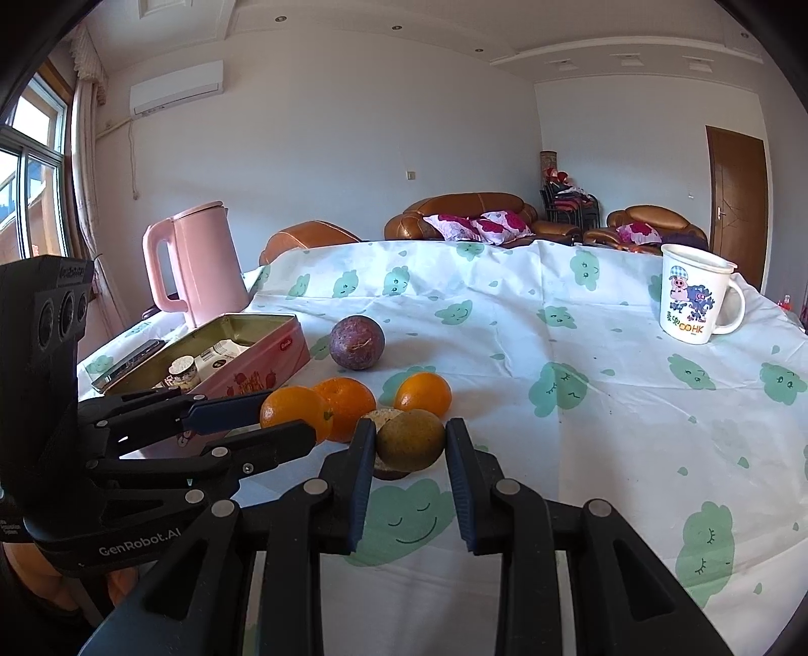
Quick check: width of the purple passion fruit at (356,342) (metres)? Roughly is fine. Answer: Just about 0.05 m.
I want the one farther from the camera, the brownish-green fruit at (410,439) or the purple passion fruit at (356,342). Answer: The purple passion fruit sits farther back.
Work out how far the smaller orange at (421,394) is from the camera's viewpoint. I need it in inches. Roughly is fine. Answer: It's 8 in away.
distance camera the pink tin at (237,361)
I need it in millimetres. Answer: Looks like 228 mm.
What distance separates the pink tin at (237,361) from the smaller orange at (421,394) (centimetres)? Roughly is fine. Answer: Somewhere around 15 cm.
